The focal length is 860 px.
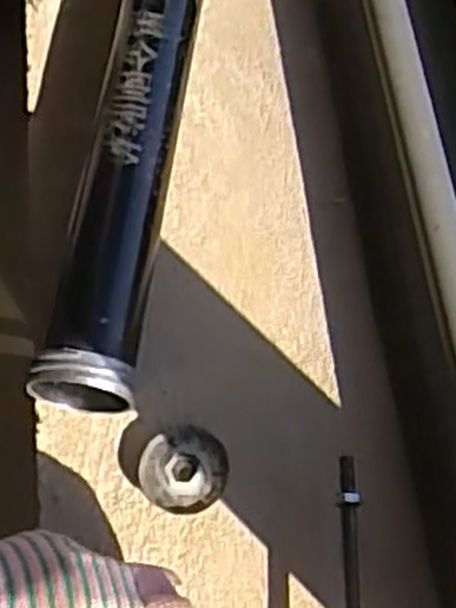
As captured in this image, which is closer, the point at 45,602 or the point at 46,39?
the point at 45,602

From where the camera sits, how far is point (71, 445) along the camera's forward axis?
494 mm

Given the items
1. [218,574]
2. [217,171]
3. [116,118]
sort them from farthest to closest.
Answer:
[217,171] > [116,118] > [218,574]

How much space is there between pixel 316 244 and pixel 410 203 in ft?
0.248

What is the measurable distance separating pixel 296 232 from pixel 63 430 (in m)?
0.188

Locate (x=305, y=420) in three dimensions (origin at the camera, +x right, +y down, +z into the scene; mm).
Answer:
(46, 68, 500)

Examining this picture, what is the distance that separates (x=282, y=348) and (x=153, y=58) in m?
0.193

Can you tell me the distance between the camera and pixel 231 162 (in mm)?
572

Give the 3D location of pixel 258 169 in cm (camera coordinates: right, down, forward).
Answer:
(2.1, -8.9, 57.0)

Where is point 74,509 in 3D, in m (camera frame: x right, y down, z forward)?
(-0.085, 0.114, 0.485)

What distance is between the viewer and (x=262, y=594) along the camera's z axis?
45.9 cm

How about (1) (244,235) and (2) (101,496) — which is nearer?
(2) (101,496)

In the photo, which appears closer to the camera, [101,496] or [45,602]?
[45,602]

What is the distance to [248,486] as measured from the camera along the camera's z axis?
0.486 m

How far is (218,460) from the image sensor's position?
481 mm

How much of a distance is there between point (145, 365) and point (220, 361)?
0.045m

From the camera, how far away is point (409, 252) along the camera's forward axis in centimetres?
50.0

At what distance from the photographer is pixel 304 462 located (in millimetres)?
488

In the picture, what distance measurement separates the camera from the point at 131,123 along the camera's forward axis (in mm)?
514

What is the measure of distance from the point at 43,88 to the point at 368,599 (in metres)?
0.388

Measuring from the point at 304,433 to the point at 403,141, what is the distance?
0.603ft

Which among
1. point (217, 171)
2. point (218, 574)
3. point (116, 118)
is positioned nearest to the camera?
point (218, 574)

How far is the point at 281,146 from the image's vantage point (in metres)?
0.579
